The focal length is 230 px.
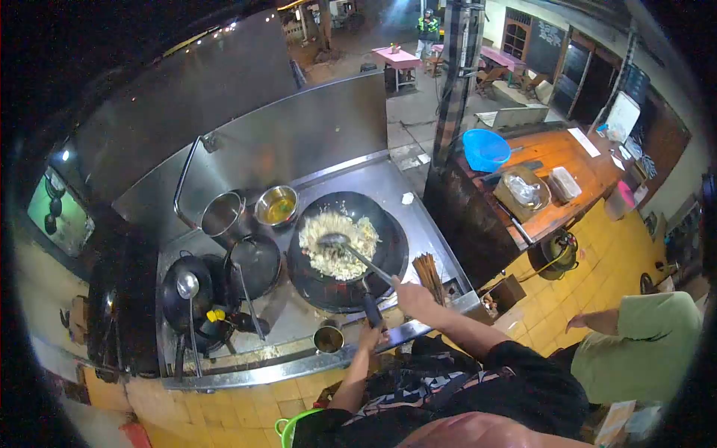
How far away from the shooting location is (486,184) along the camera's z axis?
854 mm

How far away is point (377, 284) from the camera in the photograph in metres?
0.82

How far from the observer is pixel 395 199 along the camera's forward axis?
1025mm

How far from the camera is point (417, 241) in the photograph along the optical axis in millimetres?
909

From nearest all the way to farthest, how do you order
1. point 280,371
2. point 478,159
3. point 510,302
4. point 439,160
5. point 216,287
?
point 280,371 < point 216,287 < point 478,159 < point 439,160 < point 510,302

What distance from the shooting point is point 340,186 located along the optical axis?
1090 millimetres

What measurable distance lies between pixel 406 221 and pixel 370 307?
43.4 cm

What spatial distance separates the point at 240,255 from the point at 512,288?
152.8 centimetres

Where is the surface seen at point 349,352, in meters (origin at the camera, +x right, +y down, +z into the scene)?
(-0.055, 0.414, 0.668)

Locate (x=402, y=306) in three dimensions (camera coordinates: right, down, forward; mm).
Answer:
(86, 190, 516)

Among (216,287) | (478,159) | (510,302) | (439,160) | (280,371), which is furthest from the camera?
(510,302)

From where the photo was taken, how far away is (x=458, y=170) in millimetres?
957

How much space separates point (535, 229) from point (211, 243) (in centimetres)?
137.3

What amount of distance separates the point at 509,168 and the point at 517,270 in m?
0.92

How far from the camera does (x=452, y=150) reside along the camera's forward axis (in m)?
0.93

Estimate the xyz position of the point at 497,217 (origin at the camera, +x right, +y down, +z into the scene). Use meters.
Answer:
(0.530, -0.032, 0.821)

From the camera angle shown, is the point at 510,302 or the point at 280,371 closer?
the point at 280,371

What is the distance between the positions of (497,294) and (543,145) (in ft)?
3.19

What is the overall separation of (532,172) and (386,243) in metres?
0.75

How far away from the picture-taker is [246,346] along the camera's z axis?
2.392 feet

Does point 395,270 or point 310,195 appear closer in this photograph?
point 395,270

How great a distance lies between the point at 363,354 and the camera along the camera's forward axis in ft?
1.68

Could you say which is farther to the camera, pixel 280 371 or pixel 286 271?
pixel 286 271
